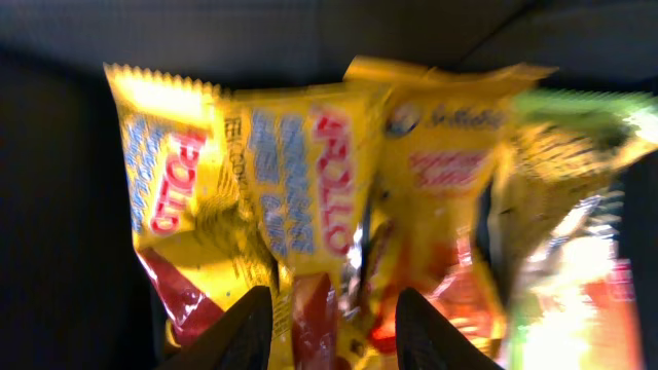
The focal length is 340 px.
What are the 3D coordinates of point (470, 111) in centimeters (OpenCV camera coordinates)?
(4.2, -2.2, 10.0)

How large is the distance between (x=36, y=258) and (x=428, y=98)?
11.5 centimetres

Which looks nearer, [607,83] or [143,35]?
[143,35]

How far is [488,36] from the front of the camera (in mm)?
89

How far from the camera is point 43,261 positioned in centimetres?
8.7

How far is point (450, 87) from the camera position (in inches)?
3.97

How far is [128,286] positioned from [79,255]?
0.03 m

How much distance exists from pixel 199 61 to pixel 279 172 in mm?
39

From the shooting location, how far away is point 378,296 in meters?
0.12

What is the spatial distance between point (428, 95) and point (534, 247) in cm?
6.0

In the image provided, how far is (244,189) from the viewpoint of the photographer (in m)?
0.09

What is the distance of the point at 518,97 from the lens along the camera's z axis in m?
0.10

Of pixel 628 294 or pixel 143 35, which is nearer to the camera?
pixel 143 35

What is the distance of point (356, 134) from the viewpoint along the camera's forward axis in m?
0.09

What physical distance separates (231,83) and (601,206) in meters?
0.12

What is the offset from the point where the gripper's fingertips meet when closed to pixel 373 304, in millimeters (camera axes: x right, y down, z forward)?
(16, 8, 22)

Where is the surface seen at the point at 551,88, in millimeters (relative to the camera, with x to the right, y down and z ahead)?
(69, -30, 104)

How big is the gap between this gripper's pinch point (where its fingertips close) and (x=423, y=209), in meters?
0.04

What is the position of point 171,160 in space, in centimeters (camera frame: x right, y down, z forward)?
(-4.6, -0.7, 9.6)

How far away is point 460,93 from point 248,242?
3.20 inches

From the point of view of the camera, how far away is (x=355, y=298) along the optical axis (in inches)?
4.82

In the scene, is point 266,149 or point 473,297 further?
point 473,297

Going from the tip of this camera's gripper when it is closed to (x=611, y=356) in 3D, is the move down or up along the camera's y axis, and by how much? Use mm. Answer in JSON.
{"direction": "down", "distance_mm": 21}

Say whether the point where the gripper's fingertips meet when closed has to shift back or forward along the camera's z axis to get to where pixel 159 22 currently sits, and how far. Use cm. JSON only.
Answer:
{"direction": "back", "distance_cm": 1.7}

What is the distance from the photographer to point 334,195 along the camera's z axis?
86mm
